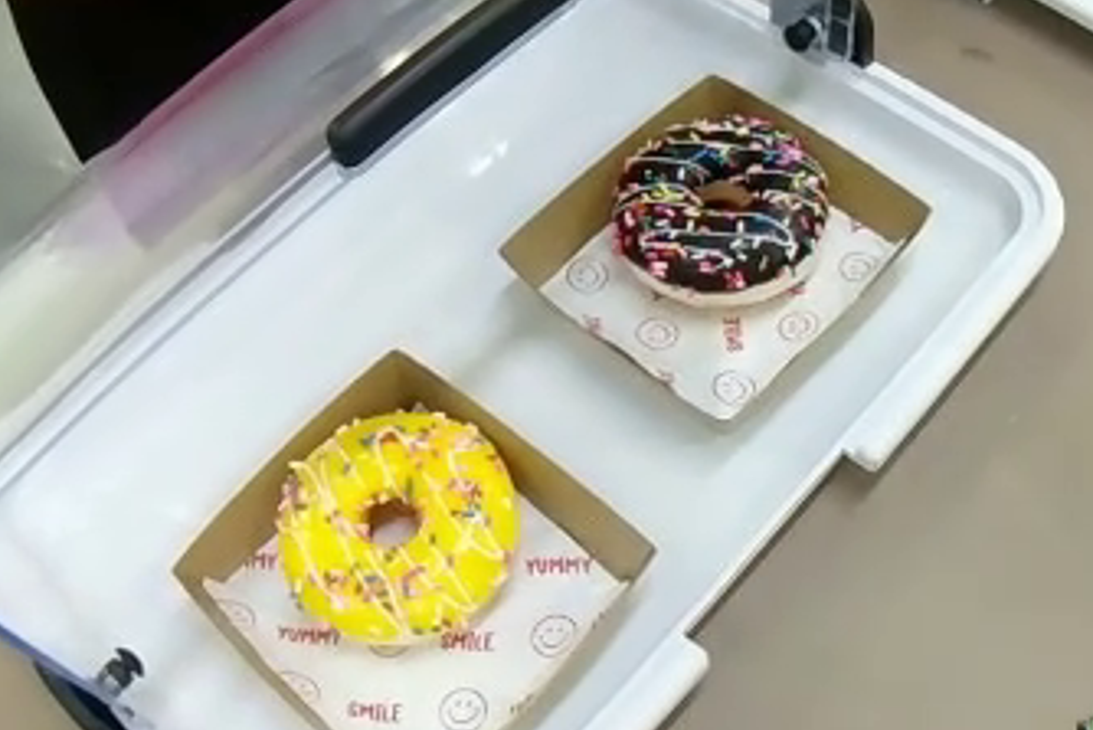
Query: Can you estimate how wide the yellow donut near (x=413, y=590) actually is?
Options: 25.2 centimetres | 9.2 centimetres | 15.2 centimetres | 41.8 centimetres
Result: 9.2 centimetres
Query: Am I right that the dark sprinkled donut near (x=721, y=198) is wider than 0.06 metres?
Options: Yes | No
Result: Yes
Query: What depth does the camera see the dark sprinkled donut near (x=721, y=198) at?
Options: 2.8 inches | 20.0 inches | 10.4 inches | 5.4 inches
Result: 20.0 inches
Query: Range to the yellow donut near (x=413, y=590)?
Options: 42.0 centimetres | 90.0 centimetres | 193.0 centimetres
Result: 42.0 centimetres
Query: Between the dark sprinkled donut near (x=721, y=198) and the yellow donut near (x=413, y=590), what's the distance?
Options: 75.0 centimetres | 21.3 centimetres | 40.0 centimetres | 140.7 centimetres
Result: 21.3 centimetres
